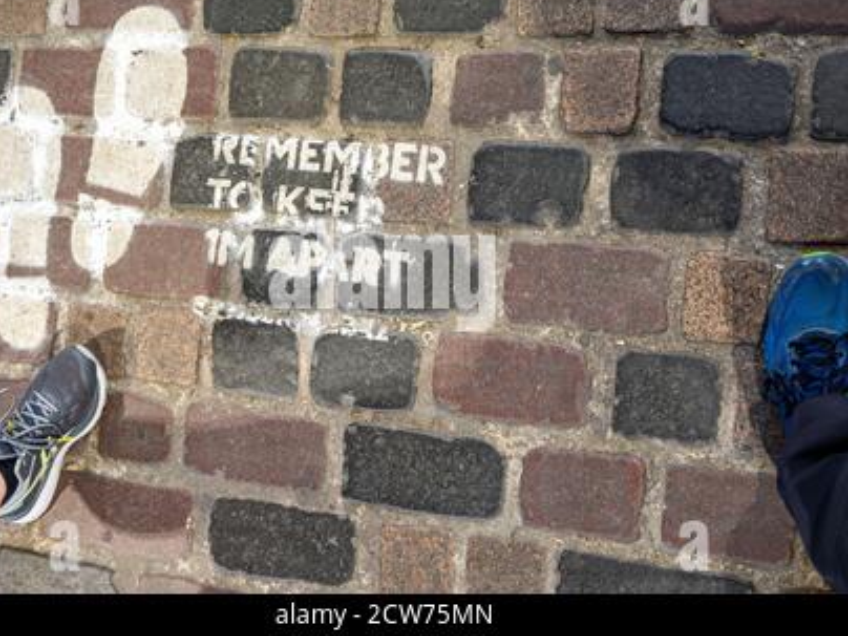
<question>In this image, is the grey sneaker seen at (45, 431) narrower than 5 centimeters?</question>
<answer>no</answer>
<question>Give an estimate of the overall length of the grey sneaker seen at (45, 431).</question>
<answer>around 10.6 inches</answer>
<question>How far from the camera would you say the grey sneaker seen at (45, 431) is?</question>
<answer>around 73.6 inches</answer>
